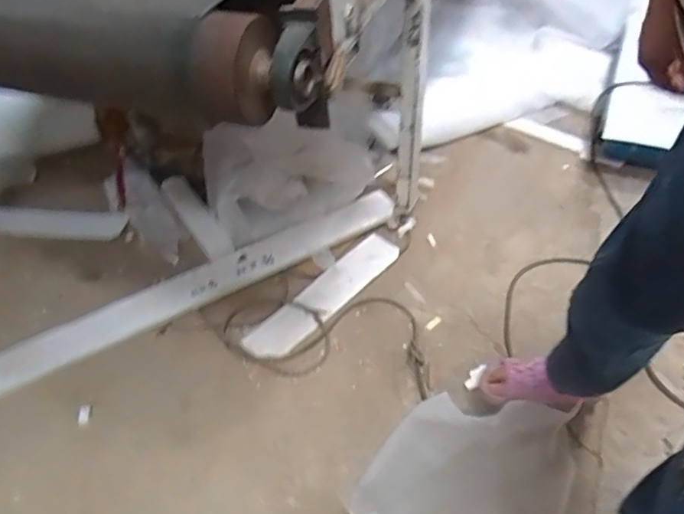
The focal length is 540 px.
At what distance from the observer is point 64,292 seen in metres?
1.502

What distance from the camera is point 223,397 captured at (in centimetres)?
119.1

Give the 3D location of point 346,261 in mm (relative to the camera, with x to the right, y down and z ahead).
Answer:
(9, 16, 1463)

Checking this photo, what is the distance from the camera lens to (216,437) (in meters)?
1.108

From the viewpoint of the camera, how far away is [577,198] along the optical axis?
5.416 ft

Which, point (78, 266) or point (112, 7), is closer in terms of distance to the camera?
point (112, 7)

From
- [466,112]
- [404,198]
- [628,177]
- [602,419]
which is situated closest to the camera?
[602,419]

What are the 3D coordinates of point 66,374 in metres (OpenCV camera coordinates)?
(-0.654, 0.280, 1.232)

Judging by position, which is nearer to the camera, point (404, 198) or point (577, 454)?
point (577, 454)

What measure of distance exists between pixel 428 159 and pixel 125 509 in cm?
134.5

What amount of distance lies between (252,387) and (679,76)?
946mm

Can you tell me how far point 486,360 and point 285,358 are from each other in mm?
469

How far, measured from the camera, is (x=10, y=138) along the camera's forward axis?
1657 mm

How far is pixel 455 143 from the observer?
1902mm

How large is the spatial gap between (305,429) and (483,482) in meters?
0.369

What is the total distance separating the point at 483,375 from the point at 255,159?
89.7cm

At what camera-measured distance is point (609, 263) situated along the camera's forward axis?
2.425ft

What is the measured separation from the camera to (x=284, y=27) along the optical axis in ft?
2.202

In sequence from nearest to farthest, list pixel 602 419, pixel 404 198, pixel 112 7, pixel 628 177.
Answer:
pixel 112 7 < pixel 602 419 < pixel 404 198 < pixel 628 177

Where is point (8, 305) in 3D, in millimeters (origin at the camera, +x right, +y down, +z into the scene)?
(-936, 137, 1464)

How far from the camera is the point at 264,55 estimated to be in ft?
2.219

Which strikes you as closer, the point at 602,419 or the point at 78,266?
the point at 602,419

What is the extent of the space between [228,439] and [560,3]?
2086 mm
